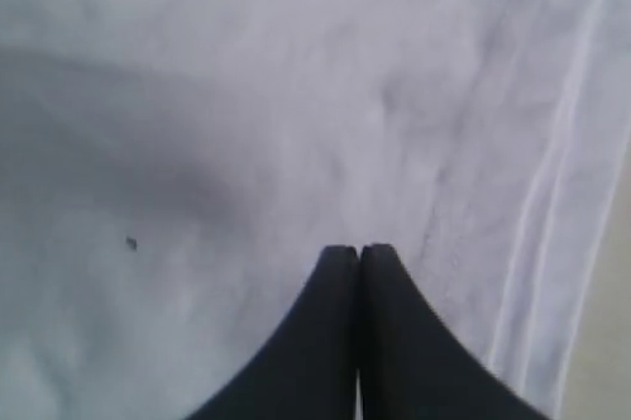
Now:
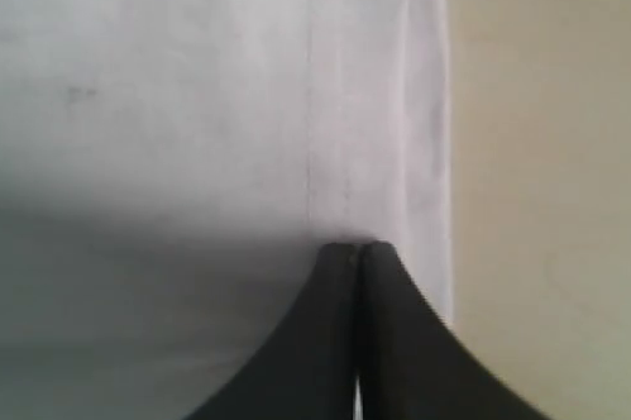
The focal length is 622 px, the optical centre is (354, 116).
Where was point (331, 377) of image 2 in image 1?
on the gripper
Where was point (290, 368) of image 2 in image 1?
on the gripper
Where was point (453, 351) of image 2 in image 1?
on the gripper
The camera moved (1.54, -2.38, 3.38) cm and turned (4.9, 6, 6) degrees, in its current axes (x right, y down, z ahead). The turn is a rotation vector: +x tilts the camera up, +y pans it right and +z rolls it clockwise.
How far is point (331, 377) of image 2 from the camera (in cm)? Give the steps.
Match in image 1: it moves with the camera, so can't triangulate
Depth by eye: about 7.4 cm
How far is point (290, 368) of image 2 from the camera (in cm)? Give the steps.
Match in image 1: it moves with the camera, so can't triangulate
Depth by eye: about 7.5 cm
